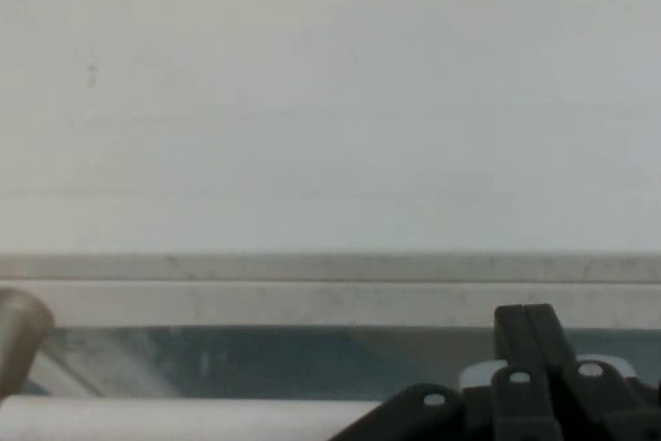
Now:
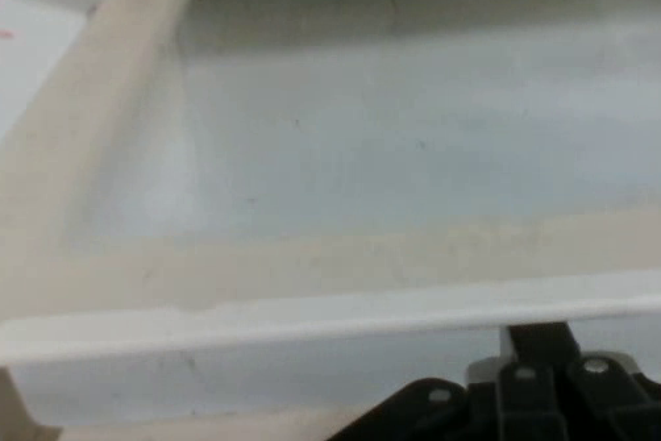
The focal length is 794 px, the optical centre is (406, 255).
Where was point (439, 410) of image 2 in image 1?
moved
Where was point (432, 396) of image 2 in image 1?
moved
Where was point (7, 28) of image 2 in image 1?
out of view
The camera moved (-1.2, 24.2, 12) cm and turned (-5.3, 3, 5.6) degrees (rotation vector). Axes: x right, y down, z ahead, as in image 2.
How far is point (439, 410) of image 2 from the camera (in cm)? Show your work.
In image 1: it moved, so can't triangulate
Depth ≈ 13.7 cm
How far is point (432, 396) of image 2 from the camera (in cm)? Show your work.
In image 1: it moved, so can't triangulate
Depth ≈ 14.1 cm
